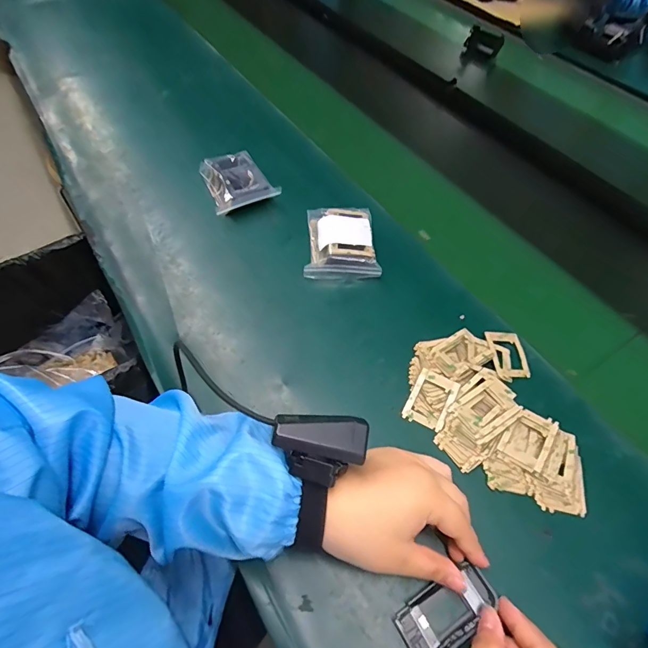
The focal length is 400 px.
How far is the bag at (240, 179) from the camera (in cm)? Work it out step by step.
Edge pixels: (216, 212), (281, 189)
True span: about 9.6 cm
Span in pixels = sqrt((281 - 216)^2 + (212 - 189)^2) = 69 px
Depth = focal length * true span / span in pixels = 400 * 9.6 / 69 = 55.7 cm
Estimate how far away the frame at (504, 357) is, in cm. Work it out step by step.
Edge pixels: (494, 331), (510, 382)
True span: about 5.6 cm
Span in pixels = sqrt((510 - 494)^2 + (382 - 331)^2) = 53 px
Depth = focal length * true span / span in pixels = 400 * 5.6 / 53 = 42.3 cm
